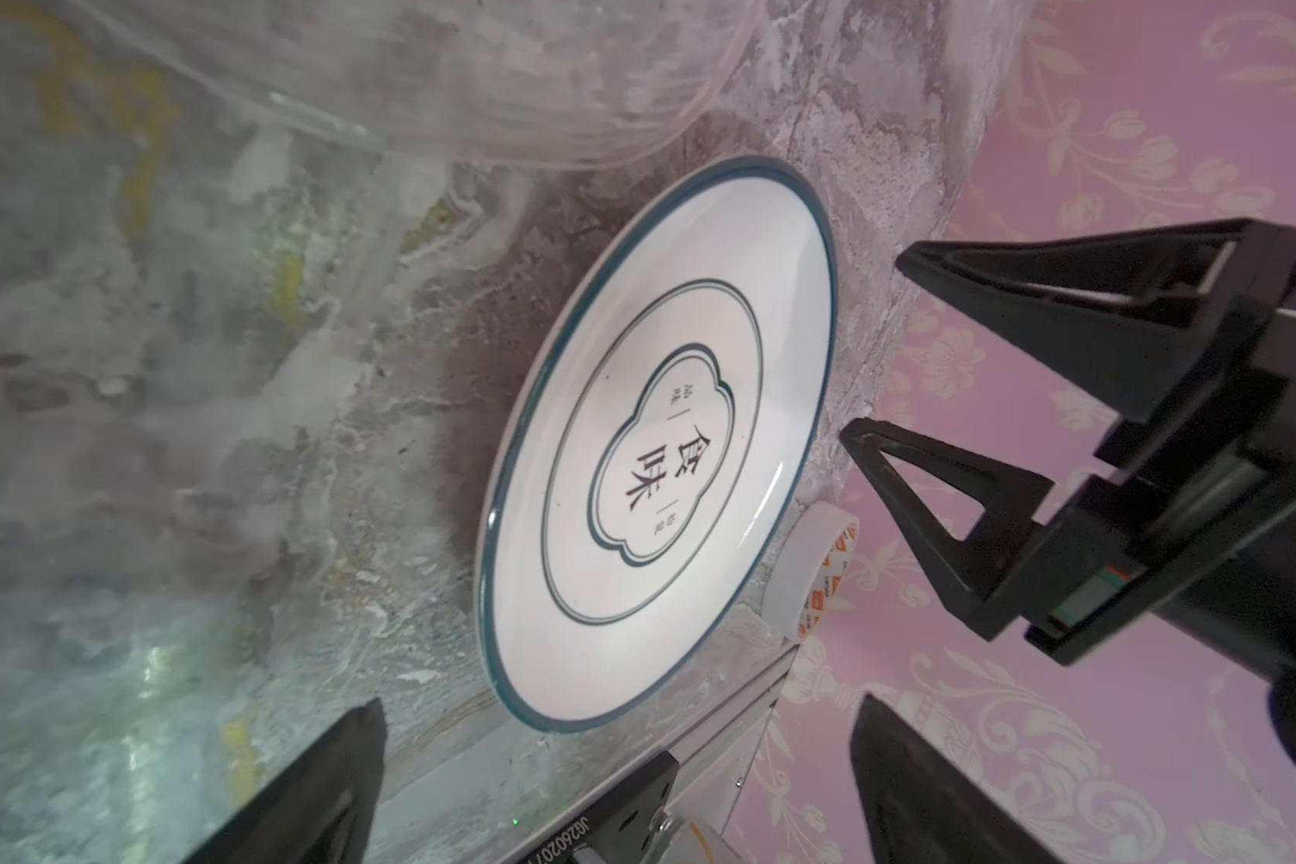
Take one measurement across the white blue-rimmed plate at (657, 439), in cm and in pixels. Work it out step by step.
Physical span ~ 16.3 cm
Edge pixels: (533, 725), (778, 161)
Span in the image = sqrt((778 - 533)**2 + (725 - 161)**2) = 615 px
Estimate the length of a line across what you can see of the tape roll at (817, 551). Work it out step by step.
Physical span ~ 8.7 cm
Edge pixels: (777, 633), (839, 509)
Span in the image = sqrt((839 - 777)**2 + (633 - 509)**2) = 139 px
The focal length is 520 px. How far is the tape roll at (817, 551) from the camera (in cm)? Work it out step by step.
Depth = focal length * physical span / span in the image = 520 * 8.7 / 139 = 32.5 cm
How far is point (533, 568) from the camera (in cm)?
14.4
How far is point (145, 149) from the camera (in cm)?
6.8
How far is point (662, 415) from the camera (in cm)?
17.0
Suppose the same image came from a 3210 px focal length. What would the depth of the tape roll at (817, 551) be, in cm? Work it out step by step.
Depth = focal length * physical span / span in the image = 3210 * 8.7 / 139 = 200.9 cm
